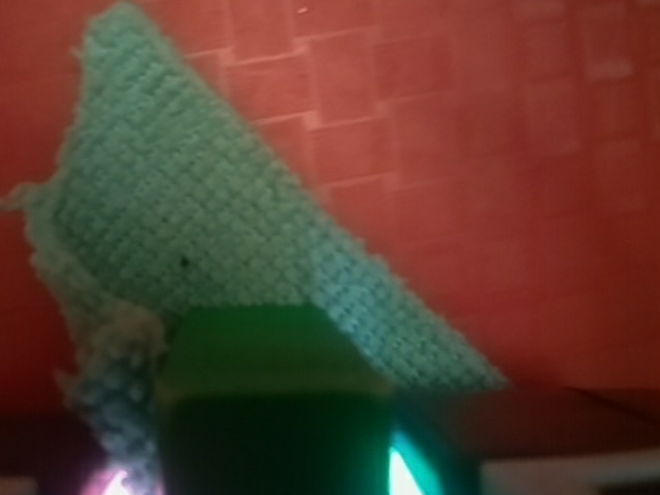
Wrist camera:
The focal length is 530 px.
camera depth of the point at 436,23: 64 millimetres
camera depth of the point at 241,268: 59 millimetres
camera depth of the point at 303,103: 61 millimetres
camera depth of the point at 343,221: 64 millimetres
